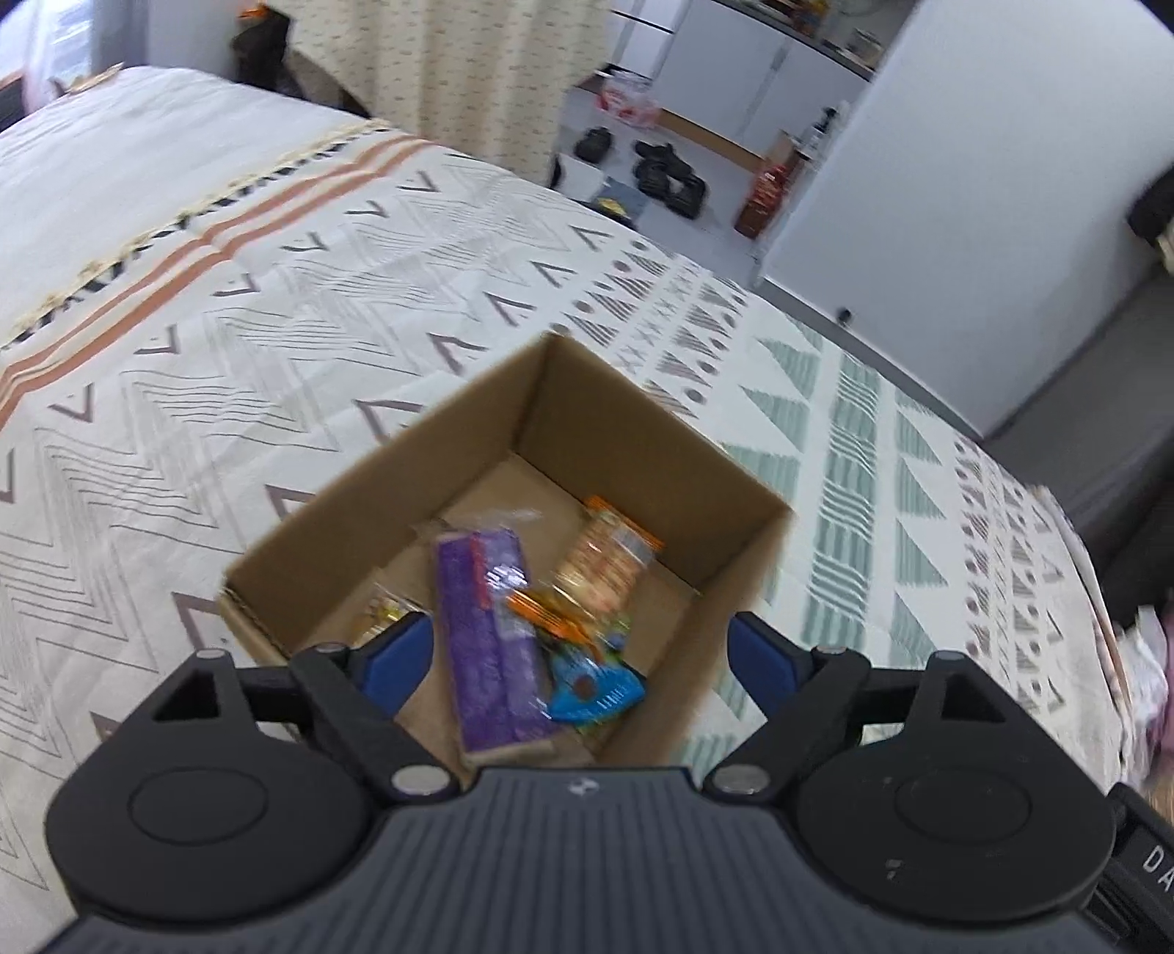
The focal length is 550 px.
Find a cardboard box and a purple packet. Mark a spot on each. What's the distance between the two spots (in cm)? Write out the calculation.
Cardboard box: pixel (552, 428), depth ≈ 30.5 cm
Purple packet: pixel (495, 654), depth ≈ 22.8 cm
Difference across the image ≈ 10.7 cm
Depth difference = 30.5 - 22.8 = 7.7 cm
Straight-line distance = sqrt(difference across the image^2 + depth difference^2) = sqrt(10.7^2 + 7.7^2) = 13.2 cm
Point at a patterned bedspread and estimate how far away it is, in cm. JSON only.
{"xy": [242, 349], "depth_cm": 31.8}
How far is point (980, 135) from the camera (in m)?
0.874
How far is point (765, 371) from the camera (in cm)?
48.6
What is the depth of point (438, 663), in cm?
24.4
